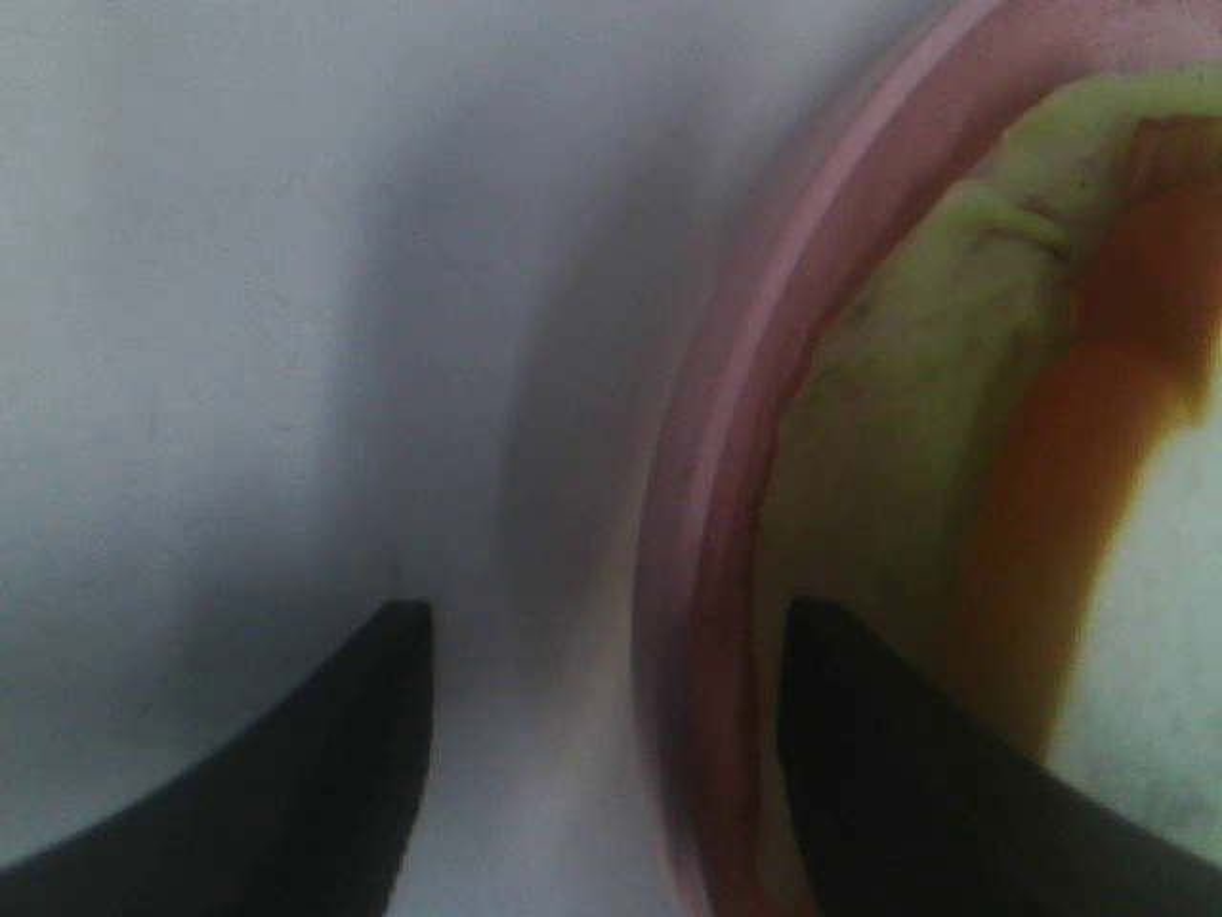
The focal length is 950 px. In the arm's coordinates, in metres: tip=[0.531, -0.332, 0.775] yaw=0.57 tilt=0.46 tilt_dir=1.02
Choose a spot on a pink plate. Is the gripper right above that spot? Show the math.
Pink plate: pixel (969, 75)
Going straight down, the gripper lands at: (550, 611)
Error right in the image ≈ 0.053 m
Error up in the image ≈ 0.075 m
Image right, in the arm's axes = (cos(yaw), sin(yaw)) = (cos(0.57), sin(0.57)) = (0.842, 0.540)
Image up, in the arm's axes = (-sin(yaw), cos(yaw)) = (-0.540, 0.842)
Move = error right × image right + error up × image up = 0.053 × (0.842, 0.540) + 0.075 × (-0.540, 0.842) = (0.004, 0.092) m
Target = tip + move = (0.531, -0.332) + (0.004, 0.092) = (0.535, -0.240) m
Length of the move = √(0.004² + 0.092²) = 0.092 m
Lined up (within 0.02 m)? 0.092 ≥ 0.02, so no
